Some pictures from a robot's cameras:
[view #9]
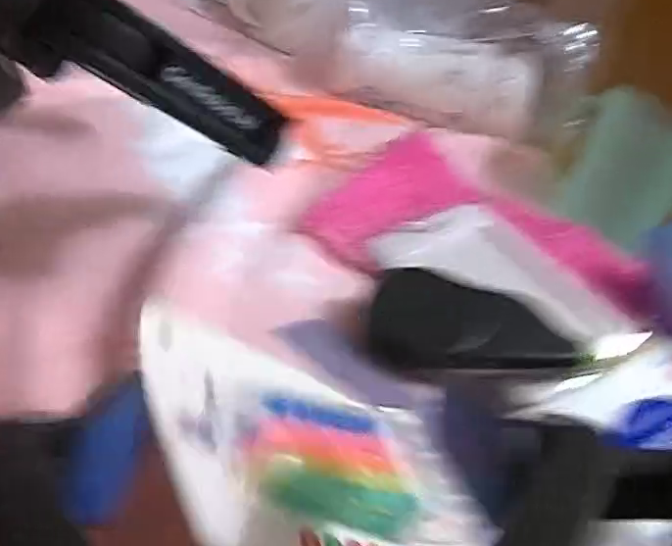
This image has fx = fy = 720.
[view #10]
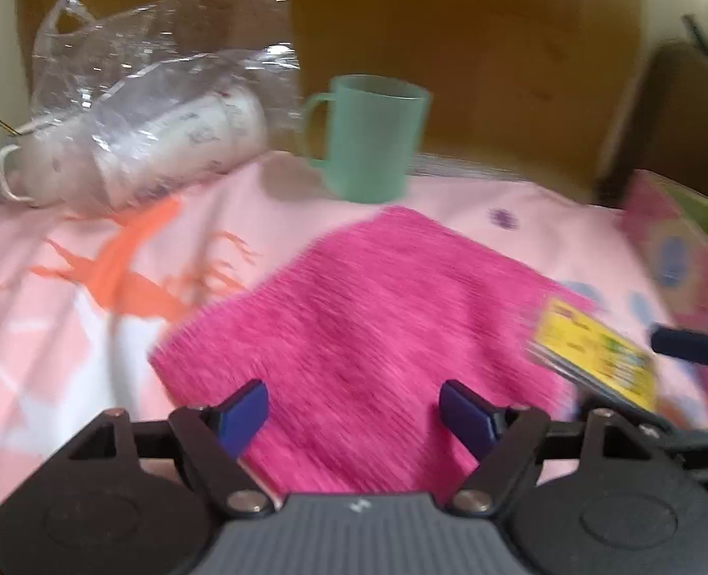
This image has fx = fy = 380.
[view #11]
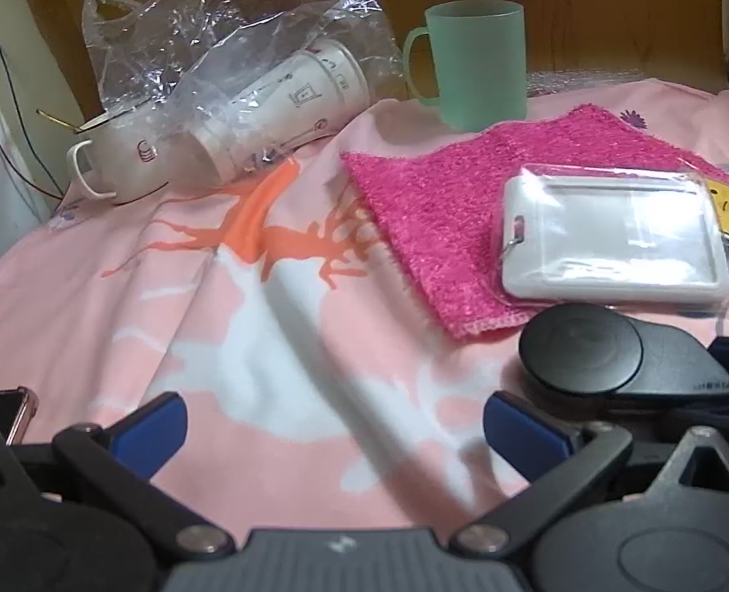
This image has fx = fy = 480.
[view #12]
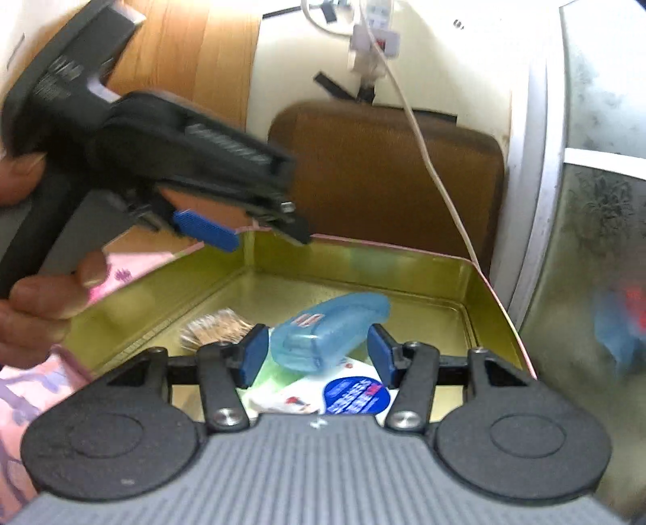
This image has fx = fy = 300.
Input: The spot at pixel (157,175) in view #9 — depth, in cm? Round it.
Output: Roughly 33 cm from the viewpoint.
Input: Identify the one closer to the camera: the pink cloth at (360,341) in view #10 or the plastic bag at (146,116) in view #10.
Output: The pink cloth, I think.
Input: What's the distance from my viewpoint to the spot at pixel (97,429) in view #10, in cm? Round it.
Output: Estimated at 8 cm.
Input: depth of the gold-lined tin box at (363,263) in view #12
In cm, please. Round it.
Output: Depth: 38 cm.
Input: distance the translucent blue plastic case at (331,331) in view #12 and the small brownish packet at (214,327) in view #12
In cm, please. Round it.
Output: roughly 10 cm
